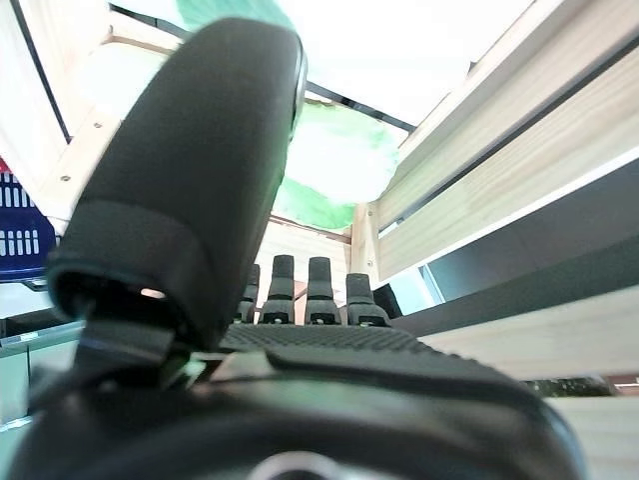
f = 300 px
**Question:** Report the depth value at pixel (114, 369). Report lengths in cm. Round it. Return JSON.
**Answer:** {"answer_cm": 5}

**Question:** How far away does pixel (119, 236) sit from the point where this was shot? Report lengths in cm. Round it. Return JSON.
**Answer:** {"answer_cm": 5}

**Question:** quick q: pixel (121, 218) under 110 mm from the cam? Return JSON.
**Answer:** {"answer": true}

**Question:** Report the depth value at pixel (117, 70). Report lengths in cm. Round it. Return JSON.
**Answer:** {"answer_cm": 27}

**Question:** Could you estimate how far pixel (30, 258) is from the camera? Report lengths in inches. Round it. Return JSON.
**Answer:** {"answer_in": 28}

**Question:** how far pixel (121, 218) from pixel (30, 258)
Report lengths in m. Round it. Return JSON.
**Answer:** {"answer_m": 0.88}

